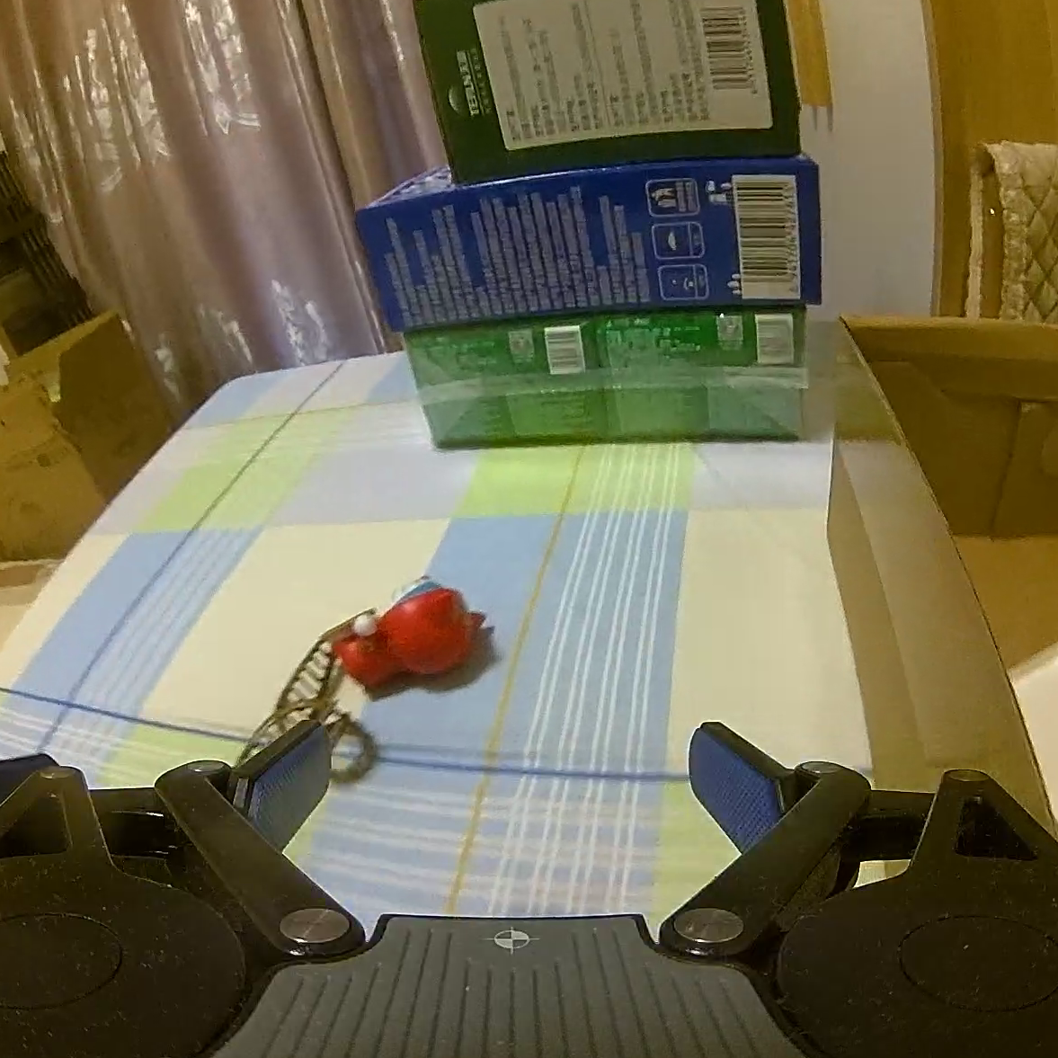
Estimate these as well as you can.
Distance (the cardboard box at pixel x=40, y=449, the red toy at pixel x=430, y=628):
1074 millimeters.
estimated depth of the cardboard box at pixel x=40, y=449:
975 millimeters.
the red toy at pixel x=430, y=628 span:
66 millimeters.
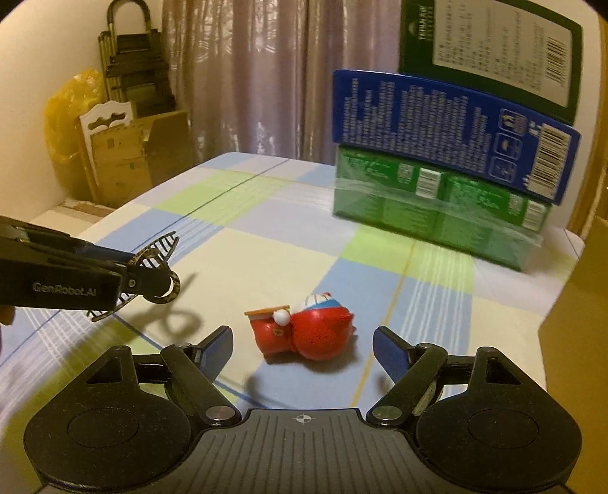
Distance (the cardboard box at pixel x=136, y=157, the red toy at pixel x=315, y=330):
1049 millimeters.
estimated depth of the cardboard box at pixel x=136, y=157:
882 millimeters.
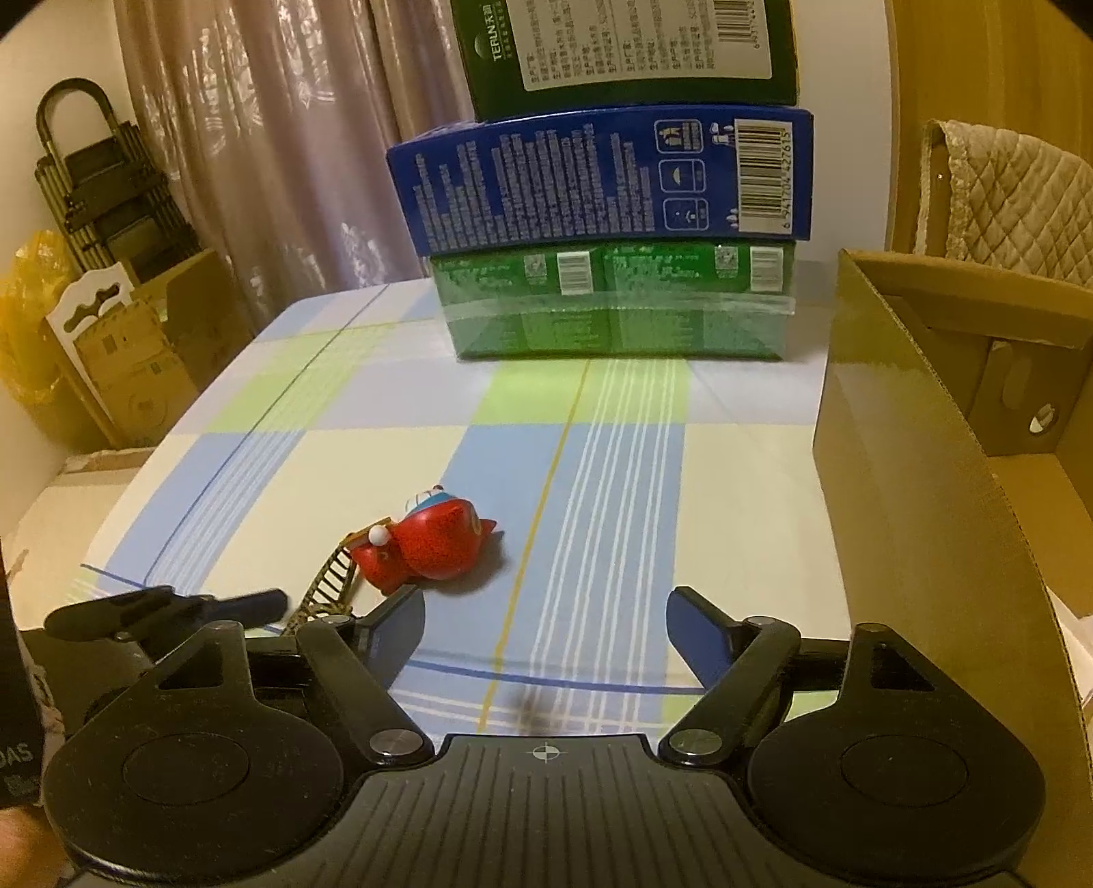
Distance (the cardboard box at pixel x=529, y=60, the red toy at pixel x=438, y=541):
286 millimeters.
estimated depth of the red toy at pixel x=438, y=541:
234 millimeters.
